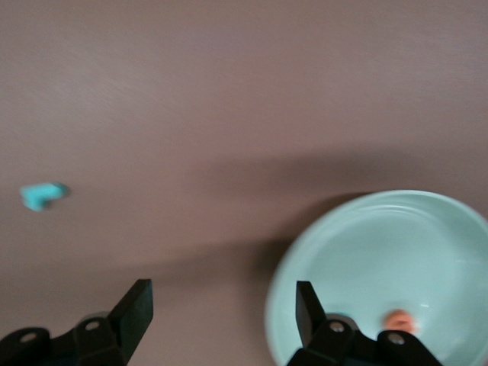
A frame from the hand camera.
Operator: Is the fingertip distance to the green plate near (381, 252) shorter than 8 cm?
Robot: No.
